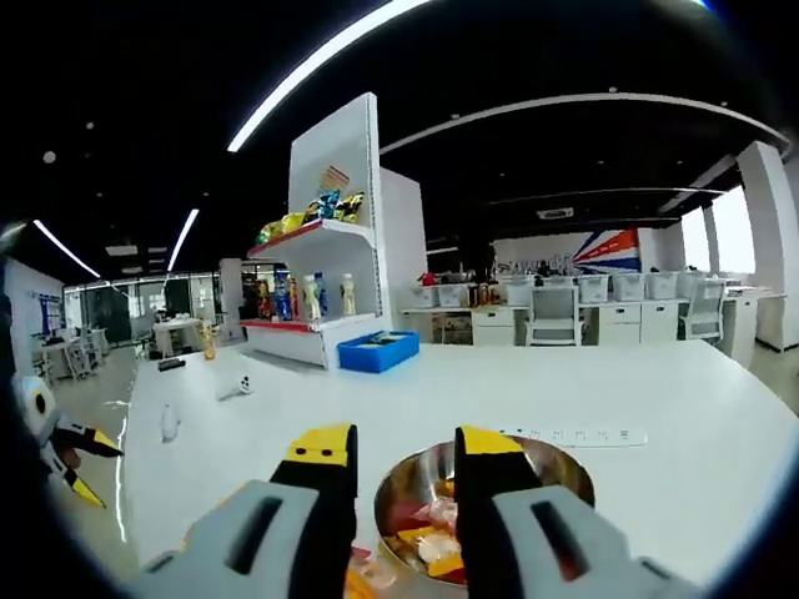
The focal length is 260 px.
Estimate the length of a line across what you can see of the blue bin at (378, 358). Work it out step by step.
Actual size ≈ 30.2 cm
Edges: (338, 355), (418, 350)
Size in pixels = √((418 - 338)² + (355 - 350)²) = 80 px
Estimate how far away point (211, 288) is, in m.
5.31
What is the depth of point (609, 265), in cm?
513.4
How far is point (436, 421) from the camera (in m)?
0.49
